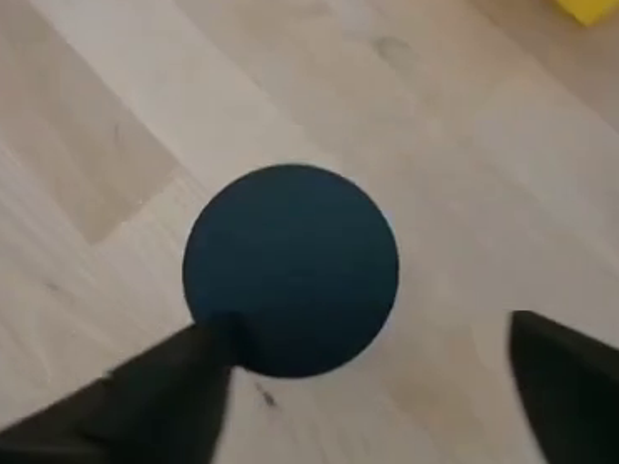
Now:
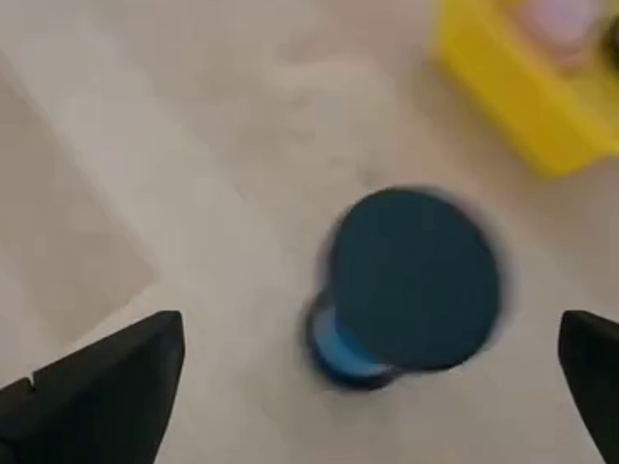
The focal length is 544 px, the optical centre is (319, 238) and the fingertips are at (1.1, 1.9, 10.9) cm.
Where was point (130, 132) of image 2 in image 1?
[131, 26]
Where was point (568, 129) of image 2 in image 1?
out of view
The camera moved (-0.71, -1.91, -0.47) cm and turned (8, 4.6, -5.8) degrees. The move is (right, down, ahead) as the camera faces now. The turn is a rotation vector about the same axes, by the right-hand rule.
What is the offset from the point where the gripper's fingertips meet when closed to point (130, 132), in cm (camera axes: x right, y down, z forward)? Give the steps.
Match in image 1: (131, 26)
Lens distortion: small
With the camera's turn undone = (131, 26) rotated by (-8, -4.6, 5.8) degrees = (109, 85)
Disparity in y = 85 − 132 = -47 px
Pixels from centre = 85 − 238 = -153 px
Depth = (focal length × move down − pixels from centre × move ahead) / disparity = (544 × (-1.91) − (-153) × (-0.47)) / (-47) = (-1039.04 − 71.91) / (-47) = -1110.95 / (-47) = 23.6 cm
Right of the camera = (x − centre x) × depth / focal length = (130 − 319) × 23.6 / 544 = -8.2 cm
Down from the camera = (y − centre y) × depth / focal length = (132 − 238) × 23.6 / 544 = -4.6 cm
Offset = (right, down, depth) − fingertips = (-8.2, -4.6, 23.6) − (1.1, 1.9, 10.9) = (-9.3, -6.5, 12.7) cm
If I closed now, would that point be between the fingertips? no
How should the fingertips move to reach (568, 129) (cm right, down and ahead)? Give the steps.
Match in image 1: out of view, so can't triangulate
Estimated depth ≈ 21.6 cm
Right of the camera = (x − centre x) × depth / focal length = (568 − 319) × 21.6 / 544 = 9.9 cm
Down from the camera = (y − centre y) × depth / focal length = (129 − 238) × 21.6 / 544 = -4.3 cm
Offset = (right, down, depth) − fingertips = (9.9, -4.3, 21.6) − (1.1, 1.9, 10.9) = (8.8, -6.2, 10.7) cm
If I closed now, would that point be between the fingertips? no
